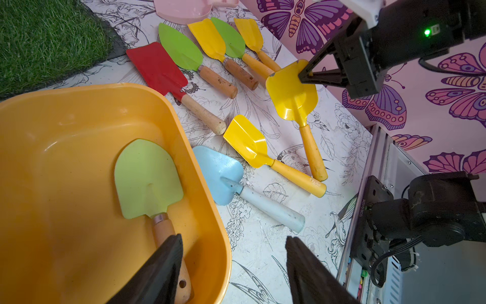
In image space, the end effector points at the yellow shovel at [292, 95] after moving up.
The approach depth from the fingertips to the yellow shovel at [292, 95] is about 21.7 cm.
